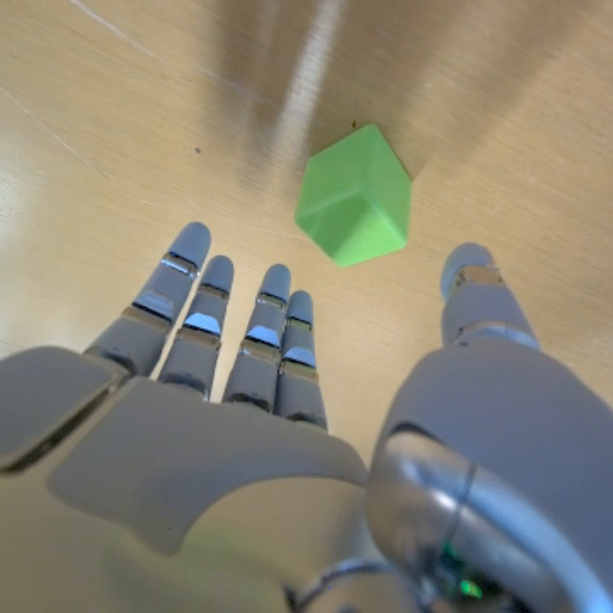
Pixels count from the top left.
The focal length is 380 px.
- width across the green block at x=355, y=201 (centimeters): 5.8
- camera depth of the green block at x=355, y=201 (centimeters): 16.4
